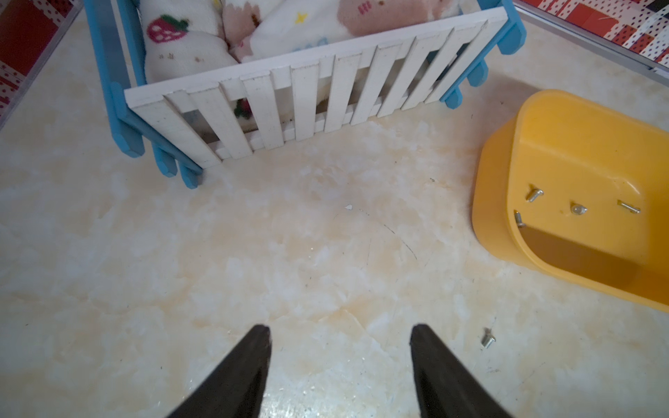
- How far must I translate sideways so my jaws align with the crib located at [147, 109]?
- Something like 11.3 centimeters left.
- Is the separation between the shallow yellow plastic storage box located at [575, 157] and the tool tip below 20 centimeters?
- No.
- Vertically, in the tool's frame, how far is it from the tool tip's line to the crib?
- Roughly 7.3 centimeters up.
